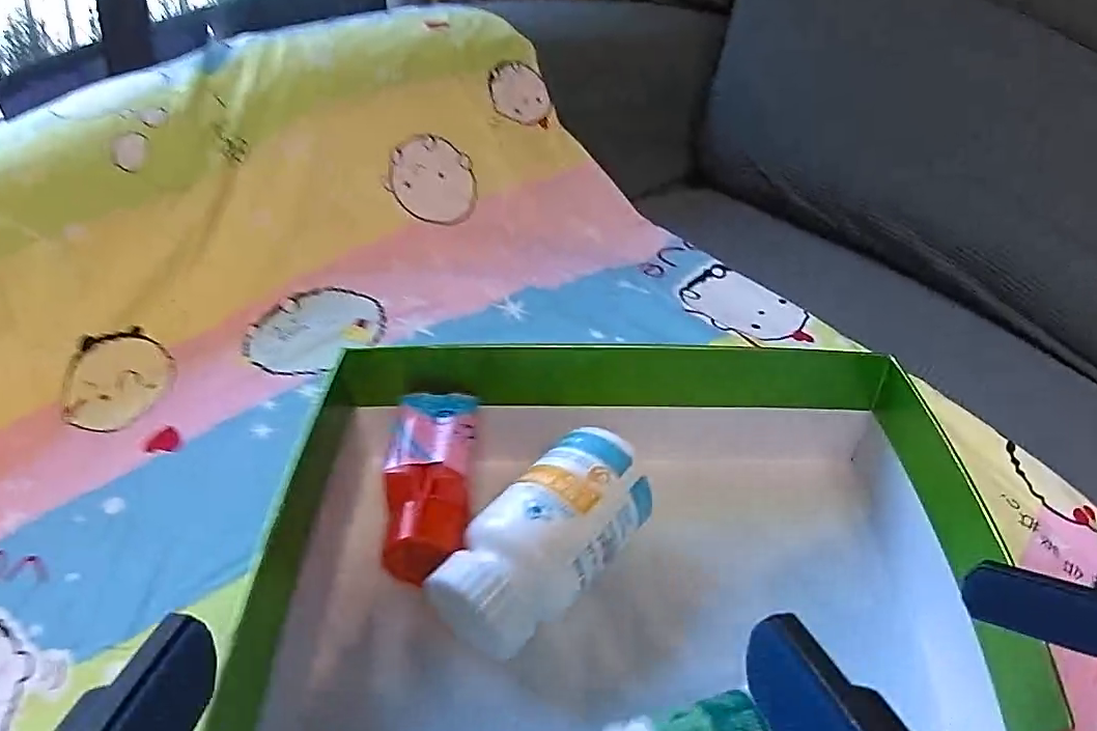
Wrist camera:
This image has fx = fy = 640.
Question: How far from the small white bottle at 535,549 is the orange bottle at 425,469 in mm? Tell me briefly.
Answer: About 59 millimeters.

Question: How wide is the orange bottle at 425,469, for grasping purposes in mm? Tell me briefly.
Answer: Approximately 34 millimeters.

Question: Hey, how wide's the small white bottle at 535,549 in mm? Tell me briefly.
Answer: About 49 millimeters.

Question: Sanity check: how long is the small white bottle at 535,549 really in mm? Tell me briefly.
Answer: It measures roughly 101 millimeters.

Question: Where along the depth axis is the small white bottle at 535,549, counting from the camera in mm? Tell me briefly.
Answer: I'd estimate 230 millimeters.

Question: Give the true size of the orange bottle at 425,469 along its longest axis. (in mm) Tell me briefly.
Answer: Probably 85 millimeters.

